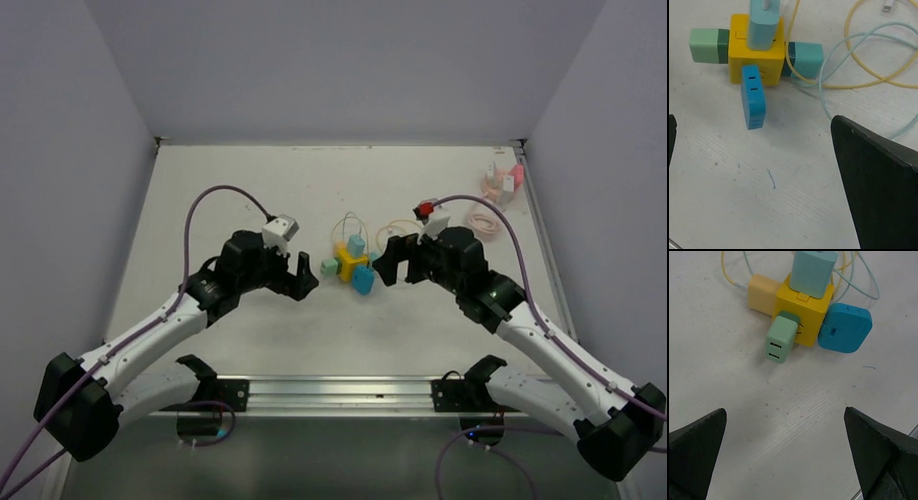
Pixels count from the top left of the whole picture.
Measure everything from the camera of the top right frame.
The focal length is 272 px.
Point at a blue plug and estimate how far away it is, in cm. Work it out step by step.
Pixel: (754, 96)
Opposite edges: (748, 65), (758, 128)
Size in pixels = sqrt((758 - 748)**2 + (128 - 65)**2) = 64 px
Actual size ~ 6.5 cm
Depth = focal length * actual size / size in pixels = 272 * 6.5 / 64 = 27.6 cm
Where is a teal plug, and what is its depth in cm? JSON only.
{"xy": [805, 58], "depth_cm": 29.5}
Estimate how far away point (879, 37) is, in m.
0.321
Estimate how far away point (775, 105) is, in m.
0.342
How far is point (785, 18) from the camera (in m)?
0.361
